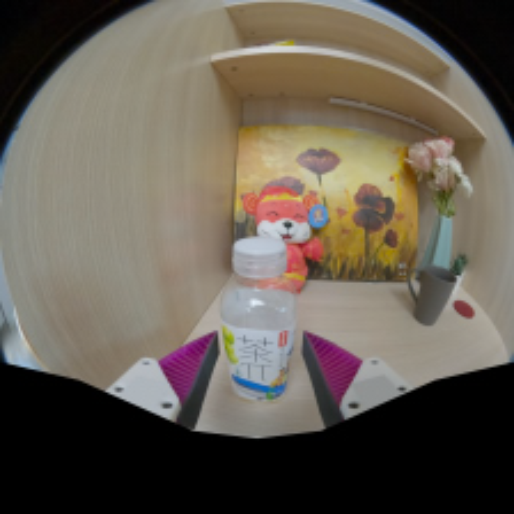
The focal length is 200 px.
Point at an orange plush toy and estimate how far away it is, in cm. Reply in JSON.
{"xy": [283, 212], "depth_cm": 37.4}
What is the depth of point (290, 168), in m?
0.452
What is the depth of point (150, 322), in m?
0.205
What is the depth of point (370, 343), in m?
0.266
